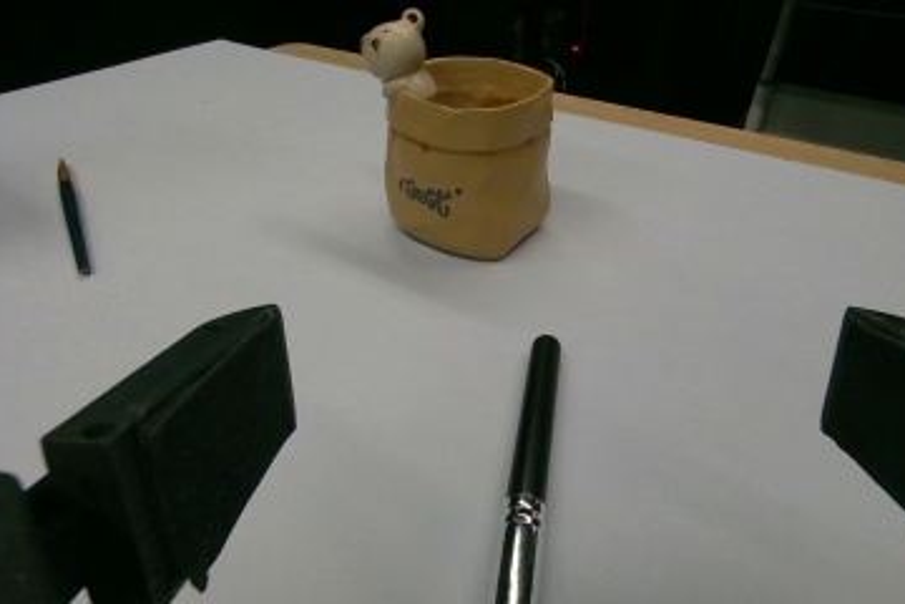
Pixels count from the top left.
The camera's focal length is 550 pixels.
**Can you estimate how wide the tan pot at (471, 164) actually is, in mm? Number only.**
75

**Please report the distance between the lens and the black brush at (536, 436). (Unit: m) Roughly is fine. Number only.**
0.18

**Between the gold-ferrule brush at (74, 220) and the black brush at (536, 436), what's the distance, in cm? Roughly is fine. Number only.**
29

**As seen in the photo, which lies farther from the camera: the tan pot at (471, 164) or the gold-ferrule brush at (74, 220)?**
gold-ferrule brush

